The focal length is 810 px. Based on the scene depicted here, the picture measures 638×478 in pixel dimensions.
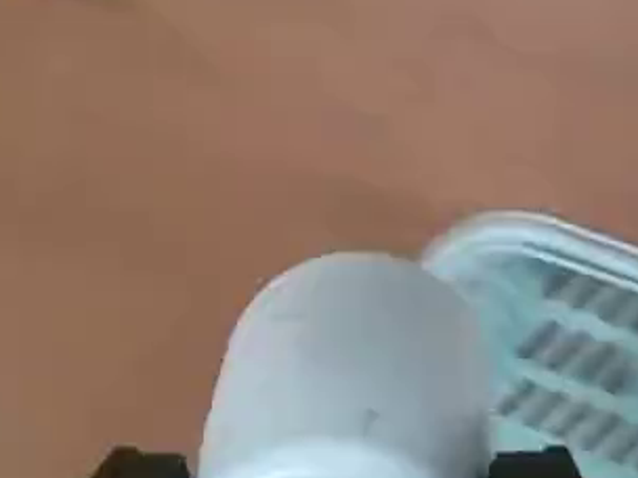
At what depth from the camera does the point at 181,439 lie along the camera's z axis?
59.1 cm

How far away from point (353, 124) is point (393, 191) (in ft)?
0.158

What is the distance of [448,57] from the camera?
0.472m

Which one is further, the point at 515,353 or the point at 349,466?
the point at 515,353

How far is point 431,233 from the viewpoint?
19.57 inches

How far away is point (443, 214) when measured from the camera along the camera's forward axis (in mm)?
492

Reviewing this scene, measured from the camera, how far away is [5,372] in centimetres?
63.5

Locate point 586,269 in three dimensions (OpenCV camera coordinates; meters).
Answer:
(0.110, 0.012, 0.325)

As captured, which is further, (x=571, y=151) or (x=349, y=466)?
(x=571, y=151)

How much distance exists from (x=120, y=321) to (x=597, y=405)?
32.8 cm

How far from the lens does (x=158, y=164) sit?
553mm

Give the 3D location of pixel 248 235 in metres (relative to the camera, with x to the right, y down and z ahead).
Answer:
(-0.045, -0.002, 0.540)

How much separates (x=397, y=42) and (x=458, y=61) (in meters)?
0.039

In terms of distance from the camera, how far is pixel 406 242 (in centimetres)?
50.4

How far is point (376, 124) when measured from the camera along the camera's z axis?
0.495 metres

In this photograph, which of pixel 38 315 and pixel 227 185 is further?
pixel 38 315

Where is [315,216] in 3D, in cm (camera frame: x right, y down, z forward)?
(-0.1, -1.4, 52.1)

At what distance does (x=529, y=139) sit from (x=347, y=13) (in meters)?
0.134

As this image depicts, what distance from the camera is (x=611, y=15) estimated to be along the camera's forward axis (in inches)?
17.12

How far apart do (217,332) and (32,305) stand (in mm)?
149

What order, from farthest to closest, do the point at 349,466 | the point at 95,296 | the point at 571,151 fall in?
the point at 95,296 → the point at 571,151 → the point at 349,466

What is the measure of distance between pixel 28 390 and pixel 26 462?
0.059 m

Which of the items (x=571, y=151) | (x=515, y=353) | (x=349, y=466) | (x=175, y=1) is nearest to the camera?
(x=349, y=466)
